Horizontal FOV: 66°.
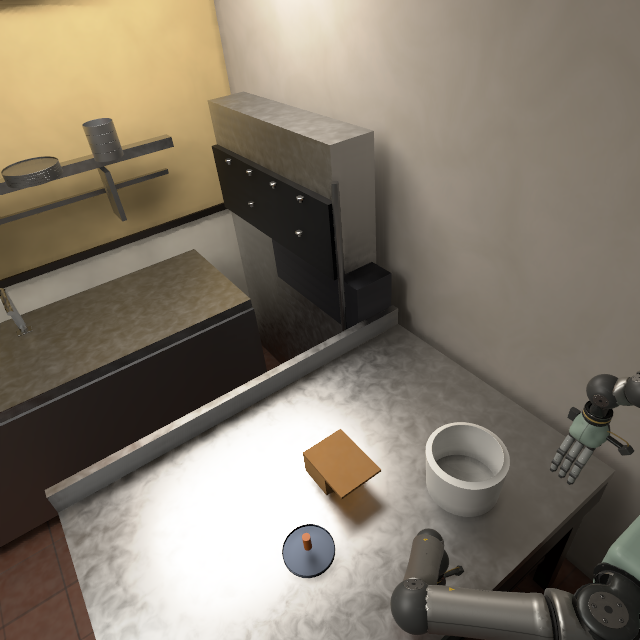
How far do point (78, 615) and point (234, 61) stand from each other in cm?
322.9

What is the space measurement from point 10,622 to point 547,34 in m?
3.364

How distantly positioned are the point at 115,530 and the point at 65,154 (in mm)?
2213

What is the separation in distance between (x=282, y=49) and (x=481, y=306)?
171.5cm

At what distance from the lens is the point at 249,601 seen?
1.535 m

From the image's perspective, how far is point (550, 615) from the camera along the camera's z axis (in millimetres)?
905

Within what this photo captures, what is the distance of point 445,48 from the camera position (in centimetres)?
177.3

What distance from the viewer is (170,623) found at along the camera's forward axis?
150.4 centimetres

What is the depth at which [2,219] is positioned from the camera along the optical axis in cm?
273.5

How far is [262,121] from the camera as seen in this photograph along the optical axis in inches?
94.69

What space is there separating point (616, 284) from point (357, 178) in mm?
1126

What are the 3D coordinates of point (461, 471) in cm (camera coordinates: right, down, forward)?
(53.2, 57.0, 183.2)

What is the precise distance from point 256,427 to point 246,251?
156.9 cm

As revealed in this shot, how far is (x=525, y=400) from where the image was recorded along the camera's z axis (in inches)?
86.36

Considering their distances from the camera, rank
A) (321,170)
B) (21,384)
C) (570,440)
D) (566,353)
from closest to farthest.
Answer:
(570,440), (566,353), (321,170), (21,384)

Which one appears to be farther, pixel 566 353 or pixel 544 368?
pixel 544 368

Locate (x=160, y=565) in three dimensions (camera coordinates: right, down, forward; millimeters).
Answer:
(-540, 832, 1651)

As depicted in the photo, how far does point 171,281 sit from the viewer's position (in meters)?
3.098

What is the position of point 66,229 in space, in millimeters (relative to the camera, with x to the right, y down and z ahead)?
(-1606, -573, 3087)

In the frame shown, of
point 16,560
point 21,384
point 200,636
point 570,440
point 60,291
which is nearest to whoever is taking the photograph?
point 570,440

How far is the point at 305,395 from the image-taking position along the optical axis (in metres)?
2.215

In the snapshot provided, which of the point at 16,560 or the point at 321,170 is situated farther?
the point at 16,560

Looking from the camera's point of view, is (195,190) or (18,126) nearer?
(18,126)
